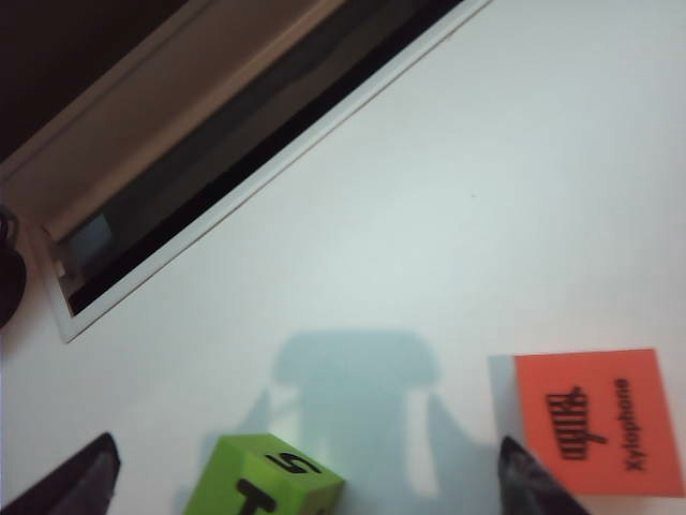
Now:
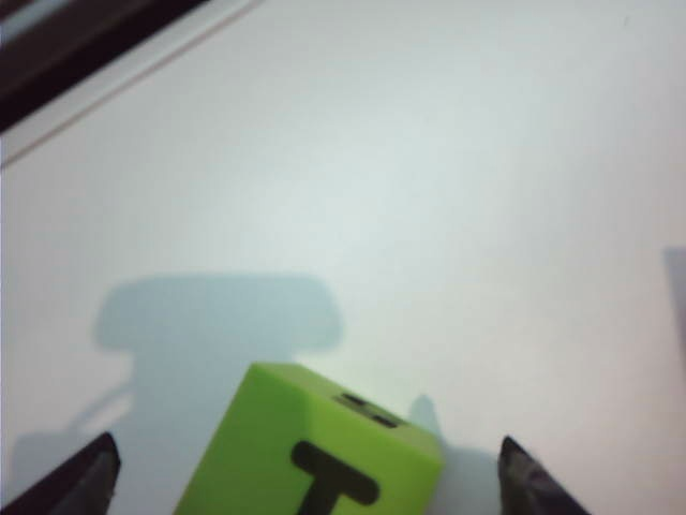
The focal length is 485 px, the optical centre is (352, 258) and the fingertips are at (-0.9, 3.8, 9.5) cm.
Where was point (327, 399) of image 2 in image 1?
[258, 458]
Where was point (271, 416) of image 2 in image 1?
[226, 465]
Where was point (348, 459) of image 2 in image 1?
[263, 489]
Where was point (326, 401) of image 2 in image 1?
[255, 459]
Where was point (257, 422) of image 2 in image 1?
[220, 468]
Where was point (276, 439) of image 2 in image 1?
[226, 478]
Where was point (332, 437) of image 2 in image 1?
[256, 477]
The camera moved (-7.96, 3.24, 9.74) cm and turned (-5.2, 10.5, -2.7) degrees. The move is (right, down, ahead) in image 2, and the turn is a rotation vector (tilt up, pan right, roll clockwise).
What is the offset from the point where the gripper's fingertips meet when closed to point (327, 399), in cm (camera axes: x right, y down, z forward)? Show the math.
Match in image 1: (258, 458)
Lens distortion: small
Without the rotation = (258, 458) rotated by (5.2, -10.5, 2.7) degrees = (157, 411)
Shift in x = 157 − 327 = -170 px
Pixels from centre = 157 − 352 = -195 px
Depth = (focal length × move right − pixels from centre × move ahead) ÷ shift = (485 × (-7.96) − (-195) × 9.74) ÷ (-170) = (-3860.6 − (-1899.3)) ÷ (-170) = -1961.3 ÷ (-170) = 11.5 cm
Right of the camera = (x − centre x) × depth ÷ focal length = (327 − 352) × 11.5 ÷ 485 = -0.6 cm
Down from the camera = (y − centre y) × depth ÷ focal length = (399 − 258) × 11.5 ÷ 485 = 3.3 cm
From the fingertips = (right, down, depth) − fingertips = (-0.6, 3.3, 11.5) − (-0.9, 3.8, 9.5) = (0.3, -0.5, 2.0) cm
Between the fingers? no
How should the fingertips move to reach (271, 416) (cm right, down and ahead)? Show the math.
Match in image 1: (226, 465)
Lens distortion: small
Without the rotation = (226, 465) rotated by (5.2, -10.5, 2.7) degrees = (122, 418)
Shift in x = 122 − 271 = -149 px
Pixels from centre = 122 − 352 = -230 px
Depth = (focal length × move right − pixels from centre × move ahead) ÷ shift = (485 × (-7.96) − (-230) × 9.74) ÷ (-149) = (-3860.6 − (-2240.2)) ÷ (-149) = -1620.4 ÷ (-149) = 10.9 cm
Right of the camera = (x − centre x) × depth ÷ focal length = (271 − 352) × 10.9 ÷ 485 = -1.8 cm
Down from the camera = (y − centre y) × depth ÷ focal length = (416 − 258) × 10.9 ÷ 485 = 3.6 cm
From the fingertips = (right, down, depth) − fingertips = (-1.8, 3.6, 10.9) − (-0.9, 3.8, 9.5) = (-0.9, -0.2, 1.4) cm
Between the fingers? maybe
